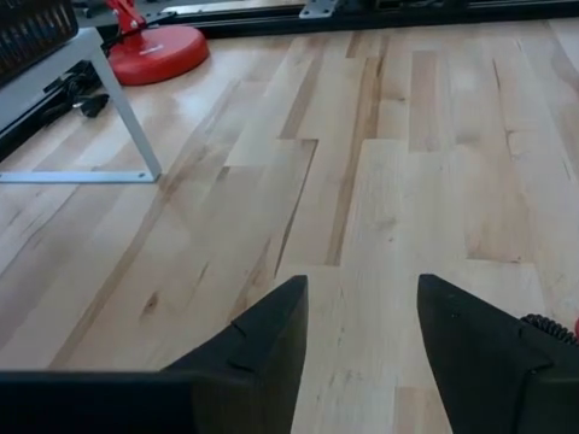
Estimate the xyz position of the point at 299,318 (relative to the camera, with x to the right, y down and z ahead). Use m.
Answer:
(0.003, 0.023, 0.088)

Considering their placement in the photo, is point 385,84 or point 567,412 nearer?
point 567,412

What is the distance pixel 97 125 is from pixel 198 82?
139 mm

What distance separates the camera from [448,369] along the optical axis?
82 mm

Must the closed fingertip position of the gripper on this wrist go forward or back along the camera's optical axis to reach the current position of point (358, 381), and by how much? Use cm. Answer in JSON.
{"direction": "forward", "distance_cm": 10.7}

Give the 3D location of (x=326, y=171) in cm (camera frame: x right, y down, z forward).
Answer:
(3.4, -4.1, 35.3)

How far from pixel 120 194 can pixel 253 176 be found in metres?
0.130

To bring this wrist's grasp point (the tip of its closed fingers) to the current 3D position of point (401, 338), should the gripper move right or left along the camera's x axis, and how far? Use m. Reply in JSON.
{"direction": "right", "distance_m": 0.046}

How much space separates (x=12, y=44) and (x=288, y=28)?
0.445 metres

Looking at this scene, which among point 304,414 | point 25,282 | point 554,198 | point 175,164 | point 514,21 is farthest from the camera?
point 514,21

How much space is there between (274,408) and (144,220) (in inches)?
12.32

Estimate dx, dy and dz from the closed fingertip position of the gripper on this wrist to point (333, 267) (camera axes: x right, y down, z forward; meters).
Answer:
(0.011, 0.015, 0.169)

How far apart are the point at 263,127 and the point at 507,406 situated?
0.395 m

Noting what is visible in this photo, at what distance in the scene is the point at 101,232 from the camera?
1.157ft

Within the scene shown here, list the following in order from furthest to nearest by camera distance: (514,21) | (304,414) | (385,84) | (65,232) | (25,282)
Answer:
(514,21), (385,84), (65,232), (25,282), (304,414)

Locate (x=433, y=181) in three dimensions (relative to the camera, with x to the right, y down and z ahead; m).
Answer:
(0.122, -0.030, 0.319)

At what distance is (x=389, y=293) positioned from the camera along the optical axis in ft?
0.825

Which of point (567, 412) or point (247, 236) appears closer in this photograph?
point (567, 412)

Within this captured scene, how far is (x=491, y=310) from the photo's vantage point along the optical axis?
78mm

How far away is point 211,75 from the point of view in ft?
1.813

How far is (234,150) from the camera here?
40.7 centimetres

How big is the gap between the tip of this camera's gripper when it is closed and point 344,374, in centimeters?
13.3

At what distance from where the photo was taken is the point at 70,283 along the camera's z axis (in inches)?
12.41

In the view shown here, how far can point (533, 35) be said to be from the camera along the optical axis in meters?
0.473

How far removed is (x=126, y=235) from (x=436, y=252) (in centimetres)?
25.2

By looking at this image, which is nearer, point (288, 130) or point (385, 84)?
point (288, 130)

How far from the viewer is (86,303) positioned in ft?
0.976
